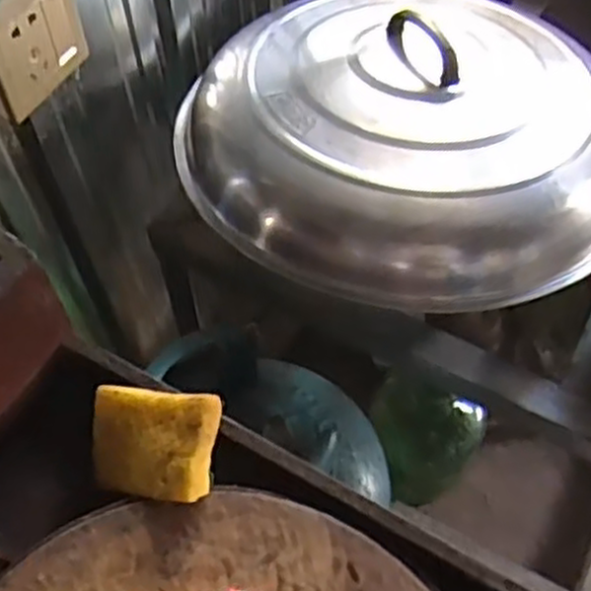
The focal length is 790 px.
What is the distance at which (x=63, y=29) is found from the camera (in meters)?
0.576

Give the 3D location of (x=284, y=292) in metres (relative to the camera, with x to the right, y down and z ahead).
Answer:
(-0.012, -0.003, 0.908)

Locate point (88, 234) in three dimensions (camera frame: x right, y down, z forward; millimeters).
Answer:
(-234, -69, 898)

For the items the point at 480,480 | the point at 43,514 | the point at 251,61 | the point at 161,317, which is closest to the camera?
the point at 43,514

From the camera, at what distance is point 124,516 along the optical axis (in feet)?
1.744

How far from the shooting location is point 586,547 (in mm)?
1227

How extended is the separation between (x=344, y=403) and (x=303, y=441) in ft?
0.341

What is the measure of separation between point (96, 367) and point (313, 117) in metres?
0.305

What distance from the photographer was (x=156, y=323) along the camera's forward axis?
3.759ft

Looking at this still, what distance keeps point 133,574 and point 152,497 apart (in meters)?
0.050

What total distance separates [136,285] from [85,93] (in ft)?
1.035

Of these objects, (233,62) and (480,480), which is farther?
(480,480)

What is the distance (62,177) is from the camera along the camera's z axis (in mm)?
804

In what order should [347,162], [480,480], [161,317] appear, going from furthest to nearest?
[480,480] > [161,317] > [347,162]

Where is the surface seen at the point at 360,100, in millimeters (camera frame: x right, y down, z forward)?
(61, -184, 750)

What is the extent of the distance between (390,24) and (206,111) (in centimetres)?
20.3

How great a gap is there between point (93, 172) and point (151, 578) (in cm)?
48.6

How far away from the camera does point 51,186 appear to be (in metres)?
0.794

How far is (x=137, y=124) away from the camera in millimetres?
886

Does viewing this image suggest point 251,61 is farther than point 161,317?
No

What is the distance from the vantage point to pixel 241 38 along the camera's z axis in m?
0.898

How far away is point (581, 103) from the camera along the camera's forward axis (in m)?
0.764

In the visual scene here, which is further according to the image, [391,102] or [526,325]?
[526,325]
